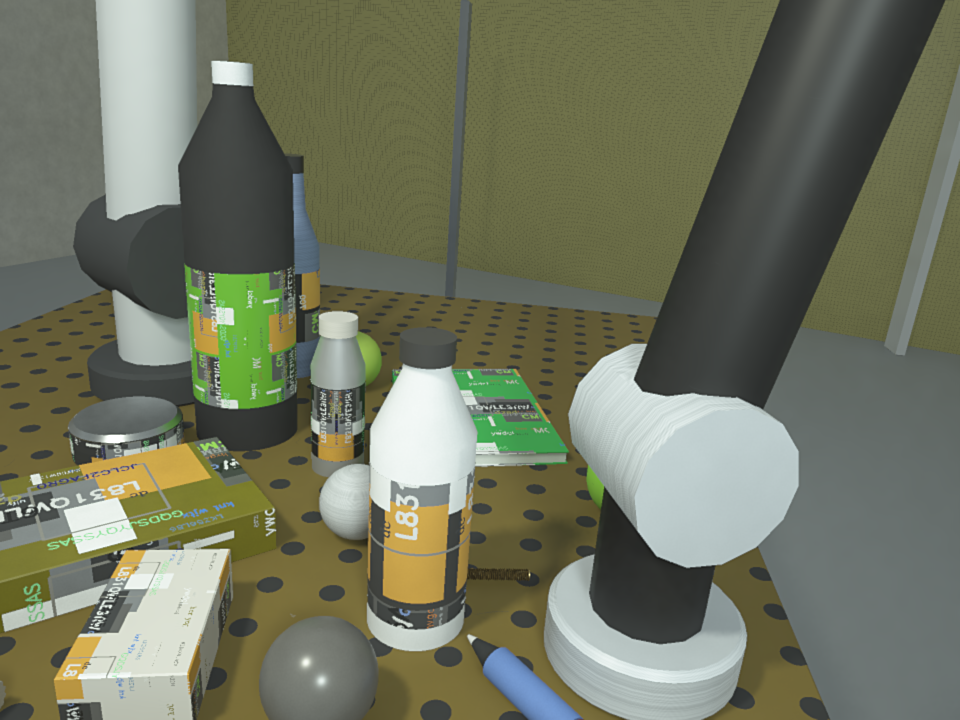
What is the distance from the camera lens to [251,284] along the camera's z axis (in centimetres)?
58.1

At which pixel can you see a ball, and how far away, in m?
(319, 672), 0.331 m

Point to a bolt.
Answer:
(498, 574)

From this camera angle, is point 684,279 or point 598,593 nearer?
point 684,279

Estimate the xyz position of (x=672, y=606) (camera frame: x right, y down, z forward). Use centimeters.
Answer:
(9.9, 12.7, 37.7)

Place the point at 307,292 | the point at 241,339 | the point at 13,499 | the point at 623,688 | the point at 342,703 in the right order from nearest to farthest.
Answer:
the point at 342,703
the point at 623,688
the point at 13,499
the point at 241,339
the point at 307,292

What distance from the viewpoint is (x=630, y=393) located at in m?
0.366

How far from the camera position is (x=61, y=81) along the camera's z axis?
12.015 ft

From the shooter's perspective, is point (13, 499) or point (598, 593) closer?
point (598, 593)

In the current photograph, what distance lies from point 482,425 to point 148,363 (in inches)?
12.88

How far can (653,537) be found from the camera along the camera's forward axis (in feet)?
1.119

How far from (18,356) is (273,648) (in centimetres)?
62.0

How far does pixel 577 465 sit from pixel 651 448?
1.051ft

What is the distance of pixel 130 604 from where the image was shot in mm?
385

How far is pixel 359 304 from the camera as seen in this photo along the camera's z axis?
3.535 feet

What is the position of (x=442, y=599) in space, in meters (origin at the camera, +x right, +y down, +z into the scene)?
(-0.021, 0.134, 0.410)

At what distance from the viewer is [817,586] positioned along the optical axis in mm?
1577

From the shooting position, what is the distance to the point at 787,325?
335mm

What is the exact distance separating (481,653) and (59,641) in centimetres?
23.4
